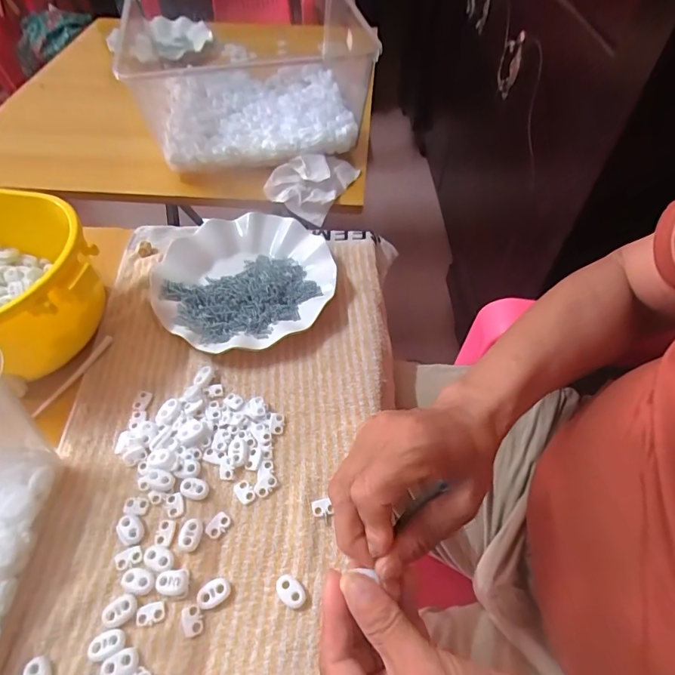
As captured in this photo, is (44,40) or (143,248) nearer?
(143,248)

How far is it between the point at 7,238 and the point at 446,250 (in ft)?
4.981

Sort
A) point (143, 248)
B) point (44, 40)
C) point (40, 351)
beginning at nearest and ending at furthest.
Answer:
point (40, 351) → point (143, 248) → point (44, 40)

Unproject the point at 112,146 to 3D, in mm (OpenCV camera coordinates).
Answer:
(-328, -278, 648)

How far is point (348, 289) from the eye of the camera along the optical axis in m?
0.468

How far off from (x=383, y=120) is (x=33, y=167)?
4.399 feet

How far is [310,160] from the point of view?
0.589 meters

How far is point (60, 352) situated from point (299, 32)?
84.0 centimetres

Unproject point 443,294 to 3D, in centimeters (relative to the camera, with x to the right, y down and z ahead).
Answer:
(42.9, -17.2, 179.9)

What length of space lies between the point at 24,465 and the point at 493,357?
1.187 ft

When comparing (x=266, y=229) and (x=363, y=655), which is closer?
(x=363, y=655)

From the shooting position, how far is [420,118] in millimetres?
1490

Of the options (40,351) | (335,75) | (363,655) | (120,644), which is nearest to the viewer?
(363,655)

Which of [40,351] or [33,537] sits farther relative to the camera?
[40,351]

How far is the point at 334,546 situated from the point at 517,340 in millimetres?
210

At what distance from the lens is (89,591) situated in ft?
1.009

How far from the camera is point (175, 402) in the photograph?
0.382 metres

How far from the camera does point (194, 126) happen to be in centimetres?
64.7

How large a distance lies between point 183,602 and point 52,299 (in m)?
0.246

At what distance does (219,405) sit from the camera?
39.0 centimetres

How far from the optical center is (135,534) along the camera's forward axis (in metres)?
0.325

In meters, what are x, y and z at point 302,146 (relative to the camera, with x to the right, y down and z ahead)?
(-0.047, -0.255, 0.596)

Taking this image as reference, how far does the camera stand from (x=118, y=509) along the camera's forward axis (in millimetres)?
339
